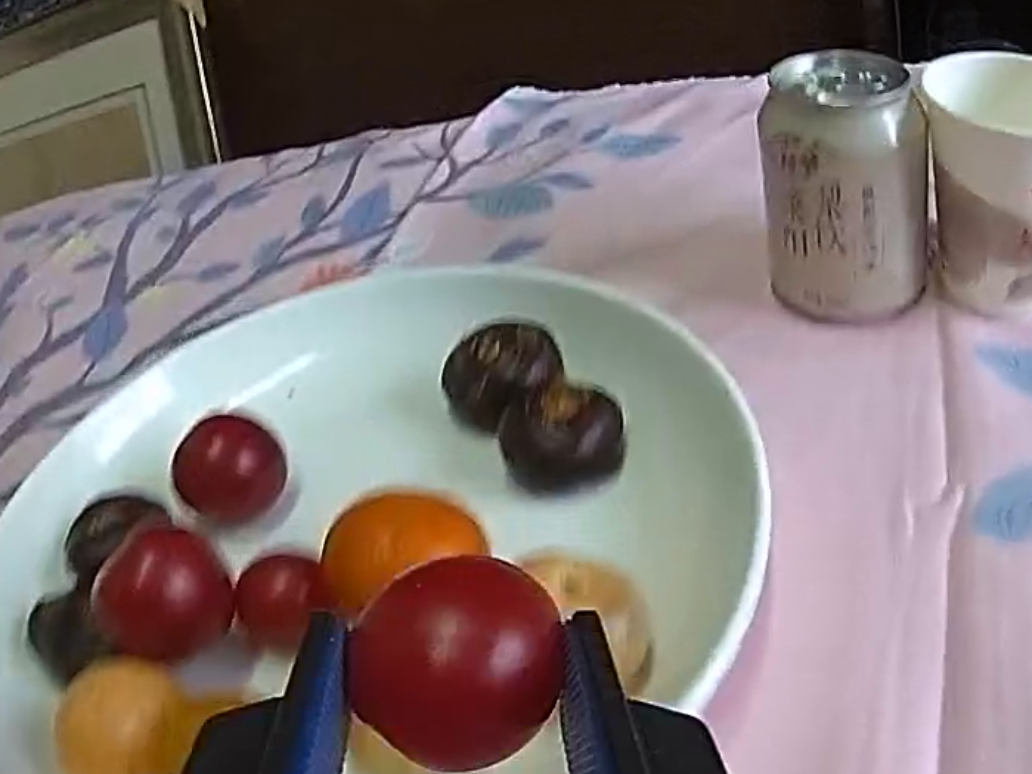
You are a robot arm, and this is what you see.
(1) How broad is the red tomato seen at (455, 665)? Give it in centimeters.
Solution: The estimated width of the red tomato seen at (455, 665) is 2.8 cm.
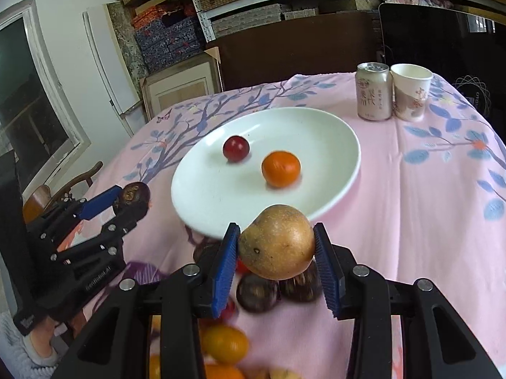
(2) How broad is the red fruit seen at (236, 147)? Give it in centimeters.
Solution: The estimated width of the red fruit seen at (236, 147) is 3.9 cm.
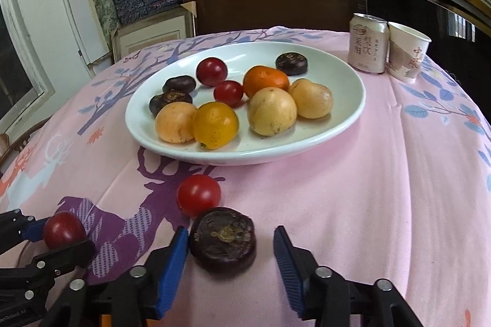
(3) How broad is the dark fruit seen at (222, 234)? Give it in centimeters.
Solution: The estimated width of the dark fruit seen at (222, 234) is 3.7 cm.
